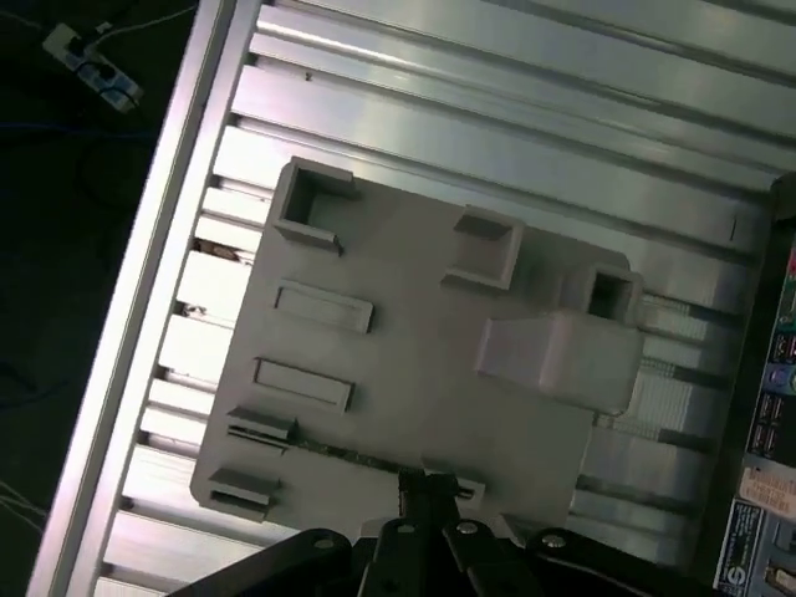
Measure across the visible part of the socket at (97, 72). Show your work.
Actual span ≈ 22.3 cm
Edges: (51, 33), (132, 102)
Apparent span = √((132 - 51)² + (102 - 33)²) = 106 px
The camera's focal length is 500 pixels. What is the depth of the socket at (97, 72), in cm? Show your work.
Depth = focal length × actual span / apparent span = 500 × 22.3 / 106 = 105.2 cm
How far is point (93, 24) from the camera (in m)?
1.121
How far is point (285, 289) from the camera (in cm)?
27.9
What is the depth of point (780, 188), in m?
0.286
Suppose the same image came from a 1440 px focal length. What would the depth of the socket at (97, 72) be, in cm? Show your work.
Depth = focal length × actual span / apparent span = 1440 × 22.3 / 106 = 302.9 cm
